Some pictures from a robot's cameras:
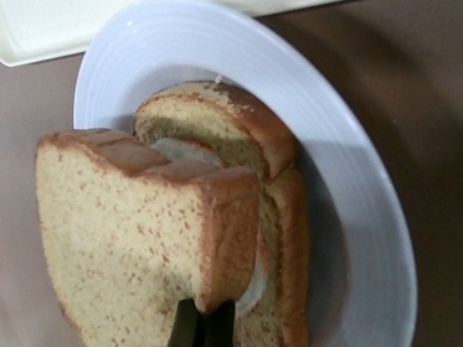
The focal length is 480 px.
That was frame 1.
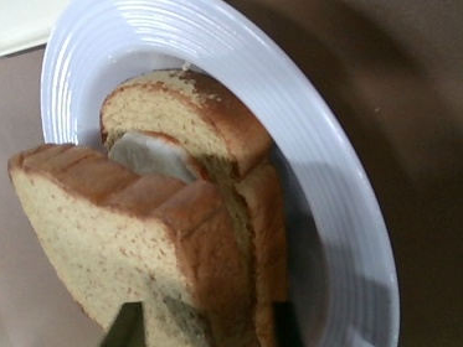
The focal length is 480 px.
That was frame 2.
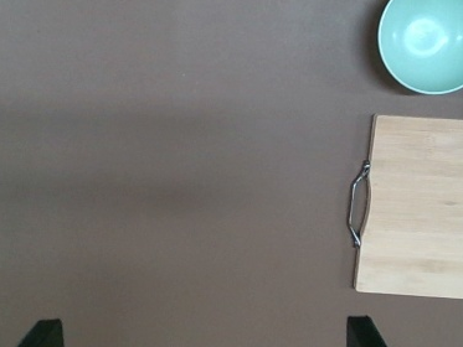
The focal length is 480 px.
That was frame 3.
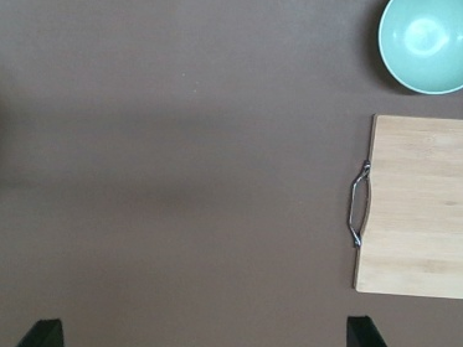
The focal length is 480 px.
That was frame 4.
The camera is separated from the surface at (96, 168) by 62.2 cm.
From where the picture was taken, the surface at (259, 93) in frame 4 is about 59.0 cm away.
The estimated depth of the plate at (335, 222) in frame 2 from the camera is 15.6 cm.
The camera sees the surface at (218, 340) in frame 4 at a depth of 67.6 cm.
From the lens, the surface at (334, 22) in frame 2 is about 16.2 cm away.
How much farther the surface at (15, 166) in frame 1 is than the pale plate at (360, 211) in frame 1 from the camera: 31.7 cm.
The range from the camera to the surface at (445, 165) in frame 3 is 59.3 cm.
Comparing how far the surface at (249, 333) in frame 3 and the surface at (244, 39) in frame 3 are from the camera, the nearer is the surface at (244, 39) in frame 3.
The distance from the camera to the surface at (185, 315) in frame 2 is 15.7 cm.
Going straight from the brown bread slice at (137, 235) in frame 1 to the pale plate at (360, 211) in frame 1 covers 8.1 cm.
